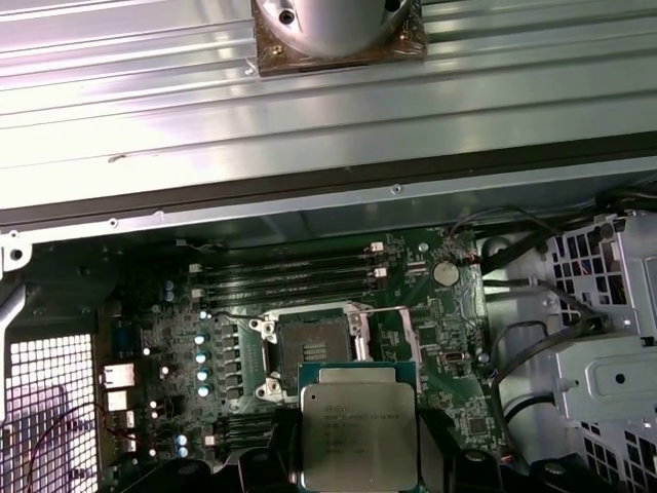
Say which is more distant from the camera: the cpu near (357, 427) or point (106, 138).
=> point (106, 138)
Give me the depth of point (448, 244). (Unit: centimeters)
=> about 33.8 centimeters
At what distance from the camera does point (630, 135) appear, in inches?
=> about 7.6 inches
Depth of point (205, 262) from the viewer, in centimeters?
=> about 34.0 centimeters
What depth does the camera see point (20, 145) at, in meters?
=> about 0.380 meters
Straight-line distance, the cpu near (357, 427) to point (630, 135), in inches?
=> about 7.3 inches
